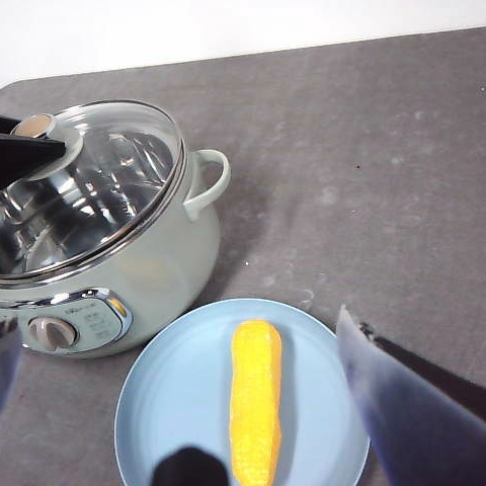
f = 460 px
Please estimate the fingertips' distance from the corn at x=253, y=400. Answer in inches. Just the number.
9.2
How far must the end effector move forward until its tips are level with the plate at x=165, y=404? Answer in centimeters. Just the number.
20.4
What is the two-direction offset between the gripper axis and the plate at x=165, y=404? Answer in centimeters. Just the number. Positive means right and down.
[-1.5, 20.3]
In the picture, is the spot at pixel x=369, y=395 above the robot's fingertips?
no
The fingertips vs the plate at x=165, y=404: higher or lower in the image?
higher
